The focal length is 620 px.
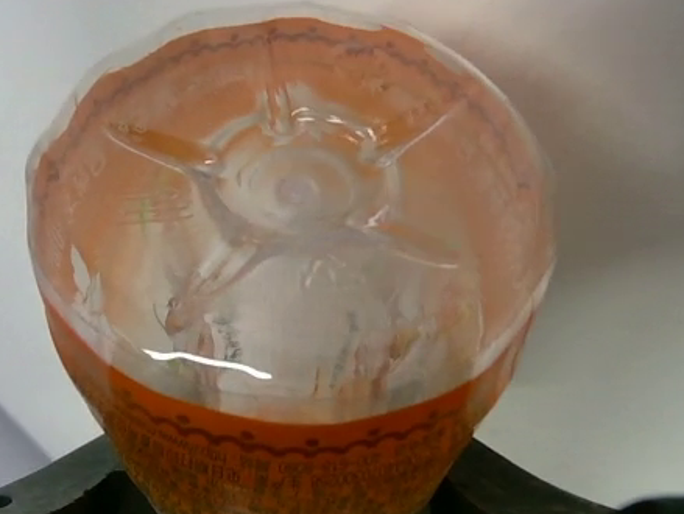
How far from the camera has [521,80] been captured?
110mm

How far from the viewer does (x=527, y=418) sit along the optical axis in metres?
0.155

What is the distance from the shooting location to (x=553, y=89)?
10.8 cm

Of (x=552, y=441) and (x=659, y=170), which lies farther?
(x=552, y=441)

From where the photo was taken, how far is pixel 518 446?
0.164m

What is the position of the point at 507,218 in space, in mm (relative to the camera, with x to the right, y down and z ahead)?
(32, -7, 124)

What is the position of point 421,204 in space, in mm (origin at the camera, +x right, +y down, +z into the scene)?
(16, -10, 128)

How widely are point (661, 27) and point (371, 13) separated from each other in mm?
49

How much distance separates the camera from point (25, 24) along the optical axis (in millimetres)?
174

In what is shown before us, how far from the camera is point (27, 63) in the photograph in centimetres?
18.5

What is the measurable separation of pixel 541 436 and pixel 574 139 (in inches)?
3.22

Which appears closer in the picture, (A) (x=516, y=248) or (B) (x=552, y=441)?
(A) (x=516, y=248)

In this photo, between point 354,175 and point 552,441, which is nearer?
point 354,175

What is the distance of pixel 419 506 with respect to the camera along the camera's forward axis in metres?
0.085

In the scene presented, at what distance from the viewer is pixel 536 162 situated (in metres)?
0.115

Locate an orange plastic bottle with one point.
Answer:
[289, 288]

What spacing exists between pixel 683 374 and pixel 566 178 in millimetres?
48

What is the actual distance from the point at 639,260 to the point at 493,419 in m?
0.064
